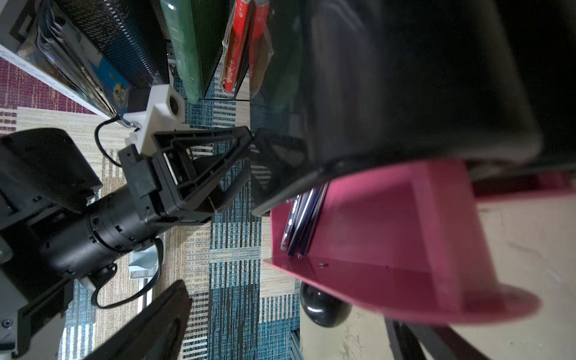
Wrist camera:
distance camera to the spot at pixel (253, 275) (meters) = 0.61
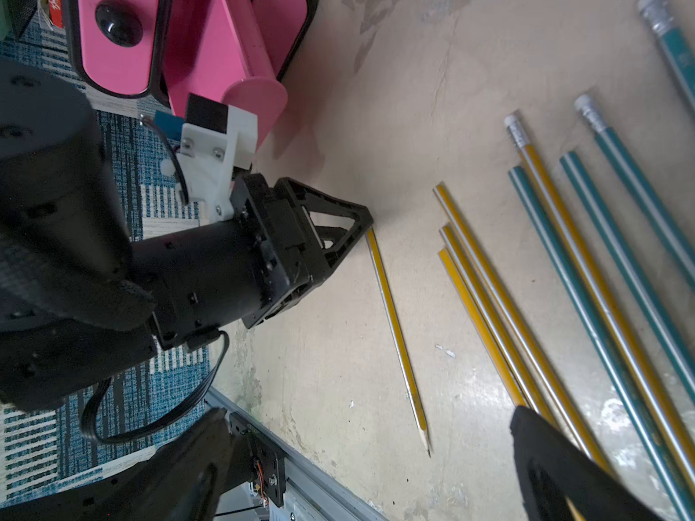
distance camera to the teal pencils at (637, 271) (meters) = 0.12
